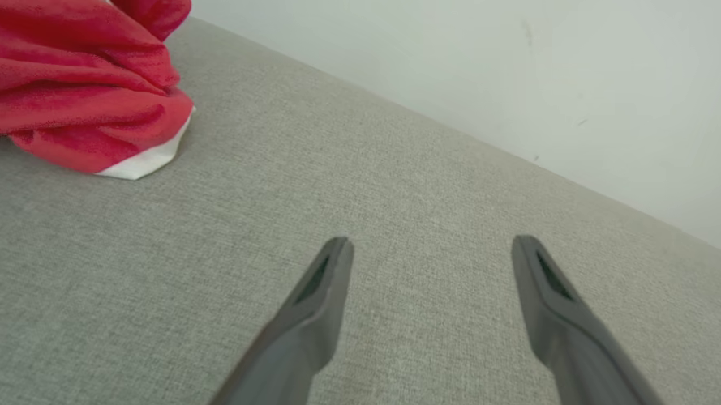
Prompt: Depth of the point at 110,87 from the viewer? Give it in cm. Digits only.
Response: 20.6

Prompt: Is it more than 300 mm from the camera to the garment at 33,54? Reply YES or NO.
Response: NO

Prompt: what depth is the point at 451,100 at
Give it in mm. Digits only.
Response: 633

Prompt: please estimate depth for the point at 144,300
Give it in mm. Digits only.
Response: 173

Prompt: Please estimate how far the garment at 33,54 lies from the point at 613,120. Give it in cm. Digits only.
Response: 69.1

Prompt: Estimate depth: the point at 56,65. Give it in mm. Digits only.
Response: 192

